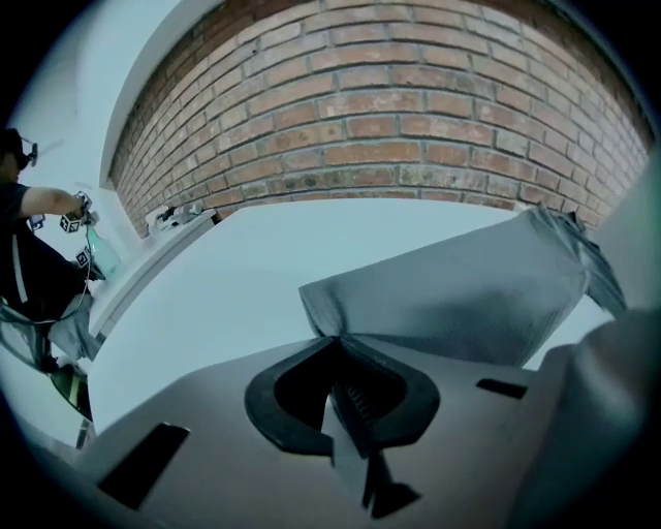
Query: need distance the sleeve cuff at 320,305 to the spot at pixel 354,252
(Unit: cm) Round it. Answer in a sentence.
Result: In the real scene, the sleeve cuff at 320,305 and the spot at pixel 354,252 are separated by 8 centimeters, point to point.
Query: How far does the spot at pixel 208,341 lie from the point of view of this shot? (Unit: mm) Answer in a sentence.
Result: The spot at pixel 208,341 appears at a camera distance of 121 millimeters.
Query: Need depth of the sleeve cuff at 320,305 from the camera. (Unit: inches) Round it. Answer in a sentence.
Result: The sleeve cuff at 320,305 lies at roughly 5 inches from the camera.
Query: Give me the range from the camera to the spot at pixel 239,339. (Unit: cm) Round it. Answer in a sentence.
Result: In this image, the depth of the spot at pixel 239,339 is roughly 12 centimeters.
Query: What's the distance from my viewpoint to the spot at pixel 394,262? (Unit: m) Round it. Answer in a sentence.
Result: The range from the camera to the spot at pixel 394,262 is 0.16 meters.
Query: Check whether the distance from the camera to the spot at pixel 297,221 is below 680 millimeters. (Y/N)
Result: Y
